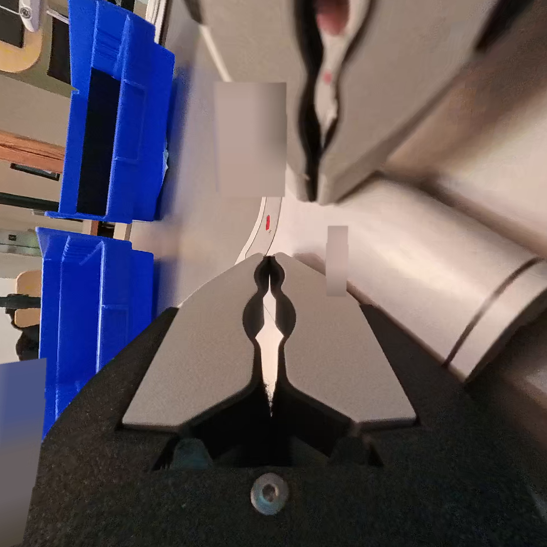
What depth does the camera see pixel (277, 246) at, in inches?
6.3 in

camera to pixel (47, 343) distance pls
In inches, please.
19.3 in

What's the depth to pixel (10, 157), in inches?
85.0 in

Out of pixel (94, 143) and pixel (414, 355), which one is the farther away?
pixel (94, 143)

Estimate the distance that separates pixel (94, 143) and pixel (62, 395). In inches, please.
14.0 in

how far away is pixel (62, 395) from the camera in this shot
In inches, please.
17.2 in

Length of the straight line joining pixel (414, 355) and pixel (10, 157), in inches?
114.6 in

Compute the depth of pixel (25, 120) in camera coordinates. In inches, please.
196.5 in

